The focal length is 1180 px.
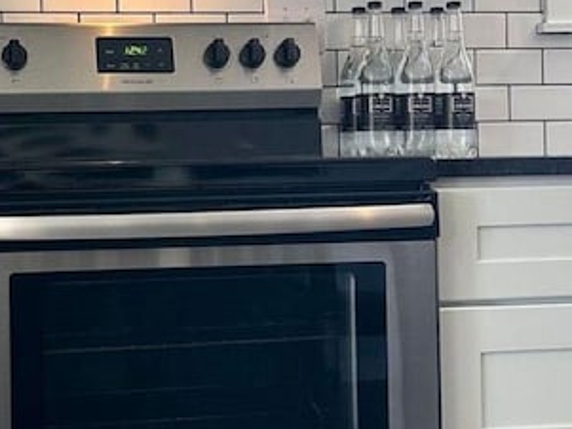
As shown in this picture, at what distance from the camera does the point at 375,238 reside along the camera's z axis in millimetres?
1865

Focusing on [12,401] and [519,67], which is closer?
[12,401]

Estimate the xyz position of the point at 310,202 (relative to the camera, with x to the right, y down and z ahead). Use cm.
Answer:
(4, -2, 184)

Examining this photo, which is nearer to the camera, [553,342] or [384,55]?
[553,342]

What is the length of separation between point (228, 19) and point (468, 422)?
3.22 ft

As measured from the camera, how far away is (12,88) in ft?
7.06

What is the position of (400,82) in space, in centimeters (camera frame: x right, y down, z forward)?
(23, -26, 237)

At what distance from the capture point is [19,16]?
7.62 ft

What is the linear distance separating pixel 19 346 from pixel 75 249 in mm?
165

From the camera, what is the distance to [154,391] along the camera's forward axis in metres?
1.80

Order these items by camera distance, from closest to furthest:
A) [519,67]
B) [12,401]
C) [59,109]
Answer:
[12,401], [59,109], [519,67]

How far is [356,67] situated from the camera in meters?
2.41

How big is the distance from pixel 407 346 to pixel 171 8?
0.93 meters

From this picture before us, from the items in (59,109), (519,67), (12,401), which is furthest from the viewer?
(519,67)

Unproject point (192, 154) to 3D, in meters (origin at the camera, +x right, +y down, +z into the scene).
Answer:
(-0.18, -0.12, 2.26)

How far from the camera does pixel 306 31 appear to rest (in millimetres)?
2326

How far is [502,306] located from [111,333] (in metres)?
0.64

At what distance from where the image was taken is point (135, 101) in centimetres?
223

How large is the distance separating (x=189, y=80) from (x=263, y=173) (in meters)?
0.51

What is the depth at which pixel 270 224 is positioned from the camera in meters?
1.81

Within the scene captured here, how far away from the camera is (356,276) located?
187cm

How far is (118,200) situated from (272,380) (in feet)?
1.23

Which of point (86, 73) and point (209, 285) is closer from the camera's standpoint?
point (209, 285)
